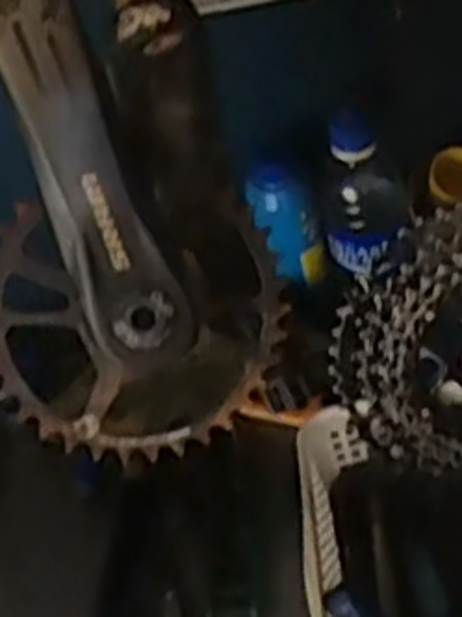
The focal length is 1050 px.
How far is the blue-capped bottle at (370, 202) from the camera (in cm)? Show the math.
Edge pixels: (338, 112), (369, 268)
Actual span ~ 11.2 cm
Span in the image = sqrt((369 - 338)**2 + (268 - 112)**2) = 159 px
Distance from the camera = focal length * actual span / span in the image = 1050 * 11.2 / 159 = 74.0 cm
